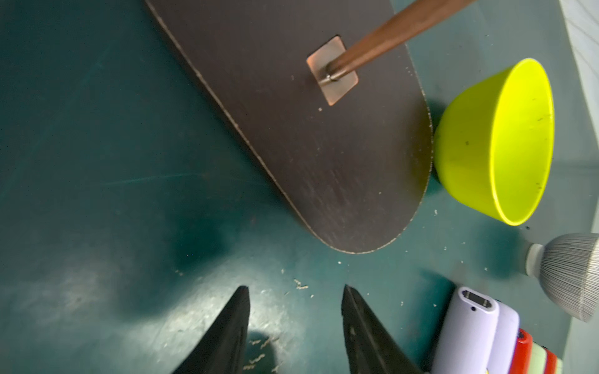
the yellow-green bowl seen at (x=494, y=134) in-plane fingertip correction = Right: 0.125 m and up: 0.053 m
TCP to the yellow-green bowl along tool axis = 0.068 m
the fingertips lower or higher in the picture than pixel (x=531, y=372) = Higher
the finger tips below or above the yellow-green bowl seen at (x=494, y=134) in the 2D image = Below
